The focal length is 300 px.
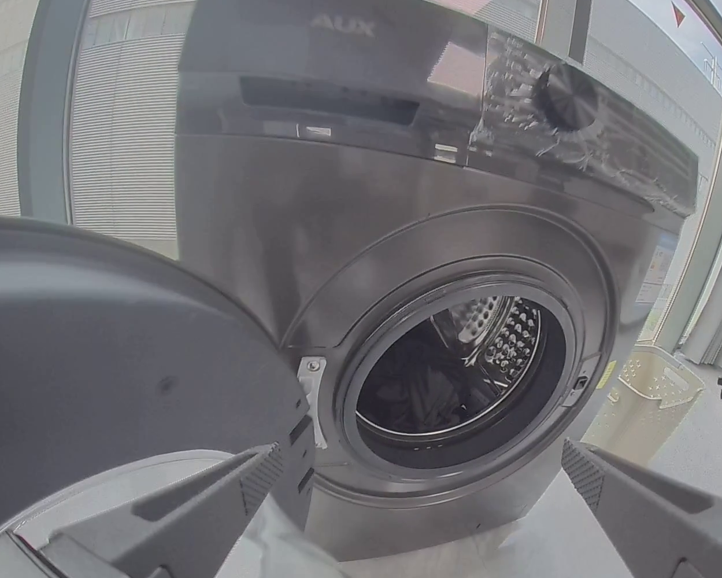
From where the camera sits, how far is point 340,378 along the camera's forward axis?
0.936ft

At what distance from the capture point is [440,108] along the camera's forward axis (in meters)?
0.184

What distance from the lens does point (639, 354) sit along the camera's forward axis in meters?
0.707

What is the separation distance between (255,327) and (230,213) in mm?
90

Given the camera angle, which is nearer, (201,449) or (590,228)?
(201,449)

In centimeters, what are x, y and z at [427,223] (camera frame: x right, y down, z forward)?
(5.1, -5.2, 22.8)

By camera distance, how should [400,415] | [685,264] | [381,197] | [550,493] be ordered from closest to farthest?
1. [381,197]
2. [400,415]
3. [550,493]
4. [685,264]

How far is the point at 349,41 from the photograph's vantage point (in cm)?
16.4

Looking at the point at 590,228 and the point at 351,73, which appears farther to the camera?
the point at 590,228

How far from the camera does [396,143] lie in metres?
0.198

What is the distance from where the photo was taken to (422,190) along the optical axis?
21.5 centimetres

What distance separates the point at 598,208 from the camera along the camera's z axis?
0.769 feet

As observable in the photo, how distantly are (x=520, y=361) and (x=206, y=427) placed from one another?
455mm

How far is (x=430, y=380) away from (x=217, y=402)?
15.25 inches

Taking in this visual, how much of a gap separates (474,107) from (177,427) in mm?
255

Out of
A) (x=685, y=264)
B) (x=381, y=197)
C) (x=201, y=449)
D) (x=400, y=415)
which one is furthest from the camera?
(x=685, y=264)

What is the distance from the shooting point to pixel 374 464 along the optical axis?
35.9 centimetres

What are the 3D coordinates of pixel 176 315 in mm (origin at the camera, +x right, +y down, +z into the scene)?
(-73, 10, 111)

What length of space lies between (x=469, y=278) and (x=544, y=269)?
88mm

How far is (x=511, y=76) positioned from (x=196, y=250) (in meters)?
0.272

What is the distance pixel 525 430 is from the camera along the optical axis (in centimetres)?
37.8

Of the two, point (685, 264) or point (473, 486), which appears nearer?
point (473, 486)

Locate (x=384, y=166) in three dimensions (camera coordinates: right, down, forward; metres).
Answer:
(0.015, -0.087, 0.205)
